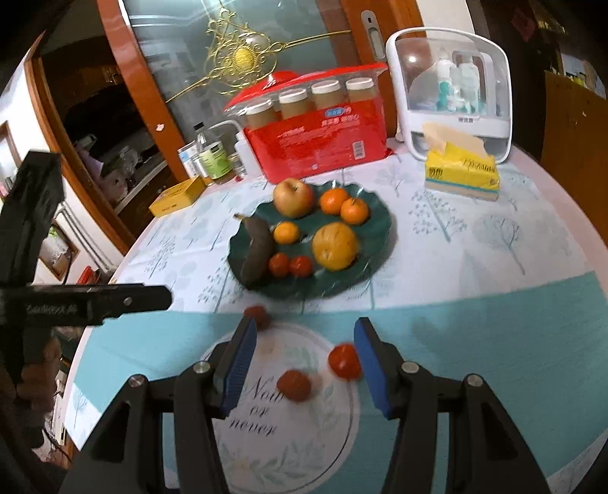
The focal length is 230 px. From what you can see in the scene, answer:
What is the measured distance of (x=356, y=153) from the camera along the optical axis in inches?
17.50

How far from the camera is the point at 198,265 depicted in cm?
38.9

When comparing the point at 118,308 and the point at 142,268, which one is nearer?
the point at 118,308

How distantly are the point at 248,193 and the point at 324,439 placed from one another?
0.501 m

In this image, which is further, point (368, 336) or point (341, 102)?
point (341, 102)

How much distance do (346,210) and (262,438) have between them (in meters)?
0.299

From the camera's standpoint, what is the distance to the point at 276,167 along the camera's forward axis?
46.4 centimetres

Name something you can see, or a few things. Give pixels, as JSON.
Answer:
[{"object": "dark green plate", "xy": [374, 266]}]

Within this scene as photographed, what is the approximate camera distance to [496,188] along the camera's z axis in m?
0.264

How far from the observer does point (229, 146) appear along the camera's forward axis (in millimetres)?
595

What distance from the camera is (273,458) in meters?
0.158

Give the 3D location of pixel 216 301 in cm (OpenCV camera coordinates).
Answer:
(-12.7, 5.7, 31.6)

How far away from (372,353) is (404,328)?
0.490 feet

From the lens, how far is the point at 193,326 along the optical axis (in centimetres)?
29.4

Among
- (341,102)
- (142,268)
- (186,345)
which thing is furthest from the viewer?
(142,268)

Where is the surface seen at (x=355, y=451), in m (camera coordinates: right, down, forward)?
(0.043, 0.164, 0.148)

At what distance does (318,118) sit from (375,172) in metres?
0.156

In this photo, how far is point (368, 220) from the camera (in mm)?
321
